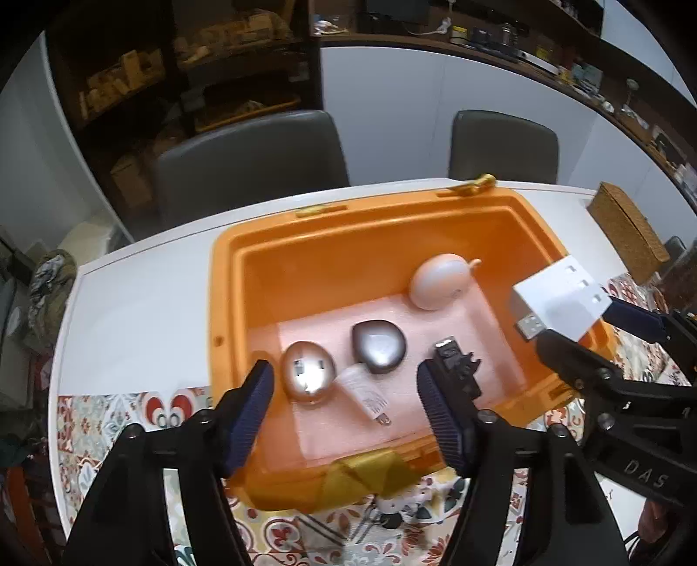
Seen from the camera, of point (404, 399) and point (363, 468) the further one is point (404, 399).
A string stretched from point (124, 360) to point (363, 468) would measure 37 centimeters.
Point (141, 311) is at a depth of 32 centimeters.
